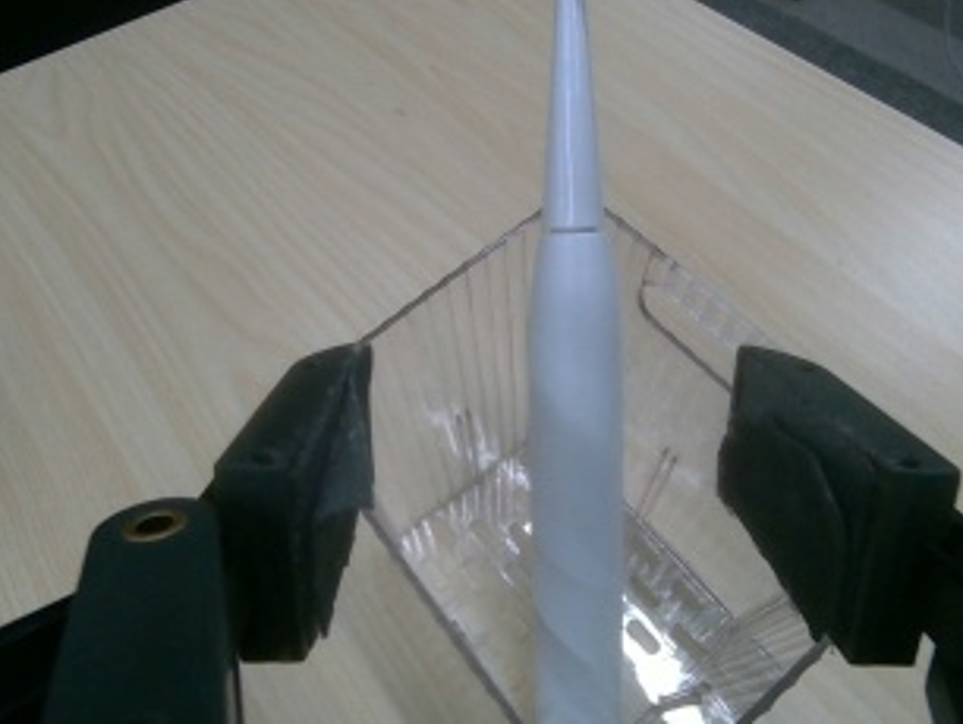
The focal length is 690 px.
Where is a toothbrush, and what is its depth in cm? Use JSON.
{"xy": [574, 306], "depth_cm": 16.2}
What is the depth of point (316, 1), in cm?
43.3
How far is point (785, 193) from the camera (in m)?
0.329
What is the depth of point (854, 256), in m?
0.308
